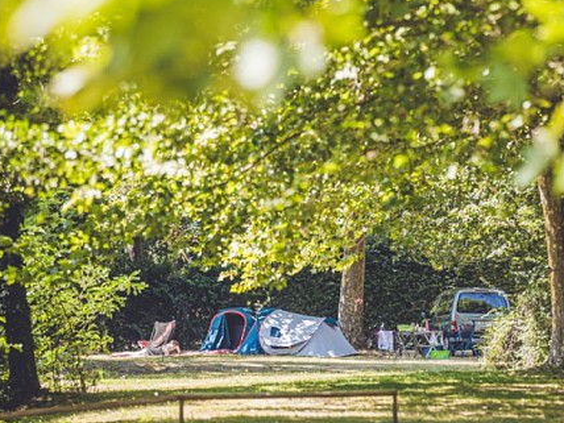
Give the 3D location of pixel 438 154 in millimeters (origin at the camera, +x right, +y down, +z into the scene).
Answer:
(1901, -690, 15468)

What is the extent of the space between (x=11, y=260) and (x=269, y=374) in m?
10.4

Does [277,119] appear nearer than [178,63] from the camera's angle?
No

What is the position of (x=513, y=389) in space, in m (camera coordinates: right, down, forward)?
(3.99, 3.07, 21.91)

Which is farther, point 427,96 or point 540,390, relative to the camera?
point 540,390

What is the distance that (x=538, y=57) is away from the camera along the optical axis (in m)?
3.63

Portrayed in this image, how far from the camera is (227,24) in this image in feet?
6.26

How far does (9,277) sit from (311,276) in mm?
32265

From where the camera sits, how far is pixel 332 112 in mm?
13348

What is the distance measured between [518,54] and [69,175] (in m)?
8.37

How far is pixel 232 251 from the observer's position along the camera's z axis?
65.9ft

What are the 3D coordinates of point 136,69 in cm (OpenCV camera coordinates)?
(-22, -21, 190)

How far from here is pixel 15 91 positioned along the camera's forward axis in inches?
762

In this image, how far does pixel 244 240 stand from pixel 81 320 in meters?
4.18

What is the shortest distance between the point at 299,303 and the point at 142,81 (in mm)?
42375

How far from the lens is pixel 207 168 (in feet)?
48.2

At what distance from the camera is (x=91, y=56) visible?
11514mm

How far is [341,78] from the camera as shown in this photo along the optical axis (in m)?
13.2

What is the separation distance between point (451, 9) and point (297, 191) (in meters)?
4.11

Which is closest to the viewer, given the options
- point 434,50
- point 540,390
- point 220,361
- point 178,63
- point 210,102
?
point 178,63

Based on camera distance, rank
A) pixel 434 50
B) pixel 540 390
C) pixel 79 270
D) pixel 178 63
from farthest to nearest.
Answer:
pixel 540 390
pixel 79 270
pixel 434 50
pixel 178 63

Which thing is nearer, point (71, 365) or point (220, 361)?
point (71, 365)

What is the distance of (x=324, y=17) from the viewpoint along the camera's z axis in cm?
219
